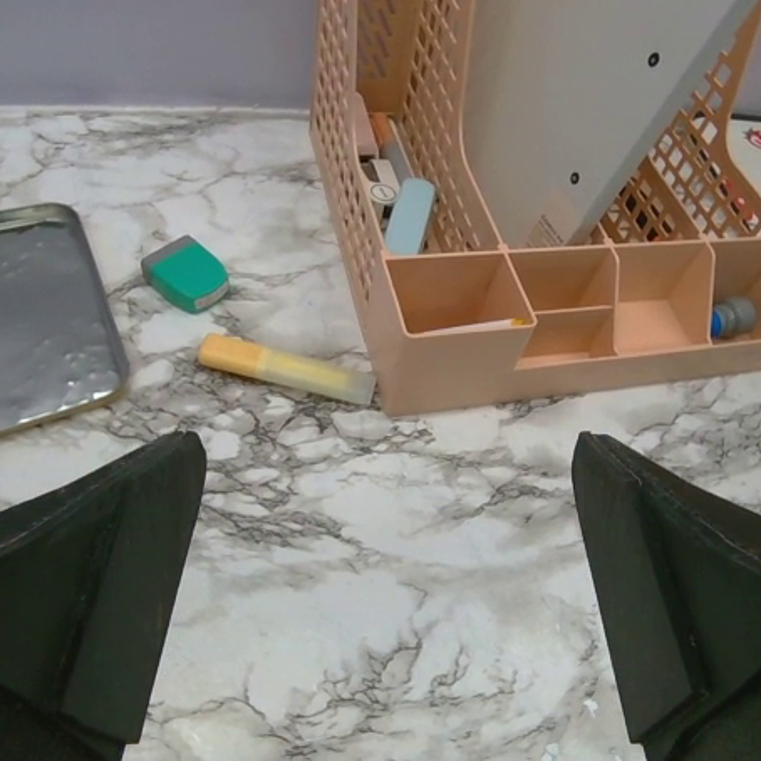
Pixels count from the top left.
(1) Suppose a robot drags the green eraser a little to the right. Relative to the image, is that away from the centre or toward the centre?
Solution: toward the centre
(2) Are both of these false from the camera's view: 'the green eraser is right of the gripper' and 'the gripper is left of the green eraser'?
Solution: yes
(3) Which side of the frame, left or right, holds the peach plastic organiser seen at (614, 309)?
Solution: right
